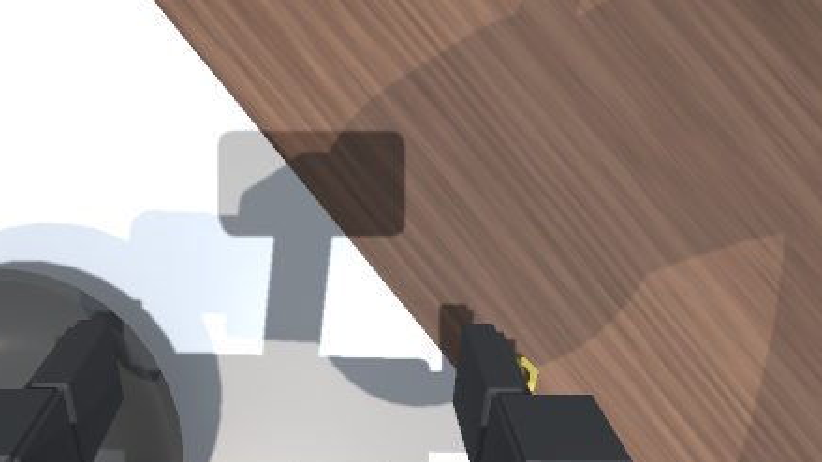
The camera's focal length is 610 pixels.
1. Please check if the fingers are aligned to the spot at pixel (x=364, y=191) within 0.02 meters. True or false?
false
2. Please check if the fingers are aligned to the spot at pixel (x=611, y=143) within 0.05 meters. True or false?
false
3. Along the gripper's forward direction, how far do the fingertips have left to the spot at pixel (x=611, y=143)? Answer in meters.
0.048 meters
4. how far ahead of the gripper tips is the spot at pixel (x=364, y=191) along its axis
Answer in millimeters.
44 millimeters
